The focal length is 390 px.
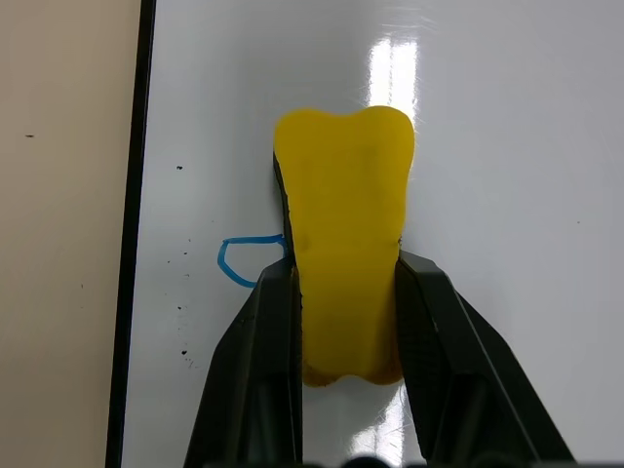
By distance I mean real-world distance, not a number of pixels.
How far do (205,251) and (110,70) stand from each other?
0.196ft

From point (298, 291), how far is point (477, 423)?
0.042 metres

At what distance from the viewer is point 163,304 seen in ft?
0.354

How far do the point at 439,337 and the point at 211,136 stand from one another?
0.265ft

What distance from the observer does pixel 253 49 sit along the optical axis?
0.112 m

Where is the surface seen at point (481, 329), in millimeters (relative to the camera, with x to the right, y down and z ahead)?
(31, 17, 69)

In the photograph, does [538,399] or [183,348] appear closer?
[538,399]

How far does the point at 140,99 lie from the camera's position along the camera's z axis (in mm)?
110

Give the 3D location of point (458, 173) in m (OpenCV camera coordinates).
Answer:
(0.045, -0.018, 0.113)

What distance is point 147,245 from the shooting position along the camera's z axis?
10.9cm

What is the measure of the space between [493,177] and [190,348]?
10.1cm

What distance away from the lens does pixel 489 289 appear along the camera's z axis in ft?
0.365

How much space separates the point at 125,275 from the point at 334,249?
62 mm

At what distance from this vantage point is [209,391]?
0.202 feet

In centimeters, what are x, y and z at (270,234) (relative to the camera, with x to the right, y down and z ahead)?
(-1.0, 0.0, 10.9)

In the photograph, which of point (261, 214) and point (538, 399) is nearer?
point (538, 399)

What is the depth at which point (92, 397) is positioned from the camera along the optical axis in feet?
0.355

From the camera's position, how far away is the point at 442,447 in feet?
0.222

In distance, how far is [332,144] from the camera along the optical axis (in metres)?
0.090

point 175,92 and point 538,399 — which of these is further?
point 175,92

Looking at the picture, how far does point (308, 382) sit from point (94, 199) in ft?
0.259
